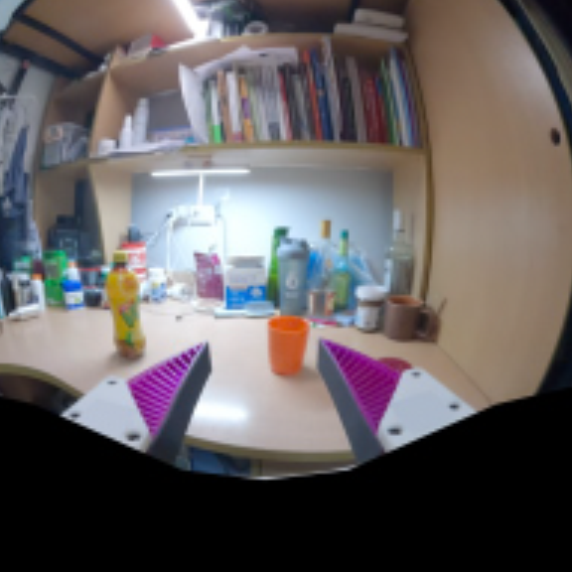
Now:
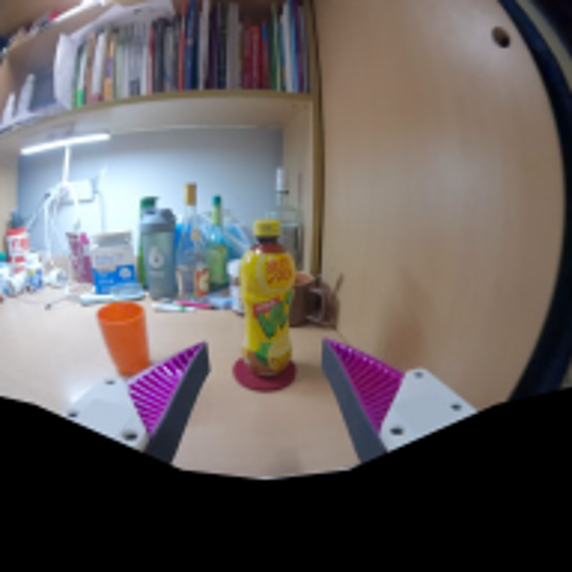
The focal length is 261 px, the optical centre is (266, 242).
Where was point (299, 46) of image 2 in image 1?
[409, 103]
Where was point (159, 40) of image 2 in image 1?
[289, 86]
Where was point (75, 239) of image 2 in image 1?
[206, 259]
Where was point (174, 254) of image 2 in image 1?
[306, 278]
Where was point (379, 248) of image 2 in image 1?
[476, 279]
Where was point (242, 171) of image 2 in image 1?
[355, 206]
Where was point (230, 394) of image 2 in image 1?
hidden
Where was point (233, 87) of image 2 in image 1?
[363, 141]
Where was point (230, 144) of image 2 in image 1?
[345, 182]
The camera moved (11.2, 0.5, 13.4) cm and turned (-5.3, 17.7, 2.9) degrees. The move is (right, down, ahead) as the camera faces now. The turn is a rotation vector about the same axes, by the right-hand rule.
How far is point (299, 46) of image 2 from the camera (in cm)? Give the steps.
Same point in image 1: (409, 103)
Lens distortion: too large to triangulate
Depth by eye: about 46.4 cm
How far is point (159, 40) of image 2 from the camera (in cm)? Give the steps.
Same point in image 1: (289, 86)
Lens distortion: too large to triangulate
Depth by eye: about 44.0 cm
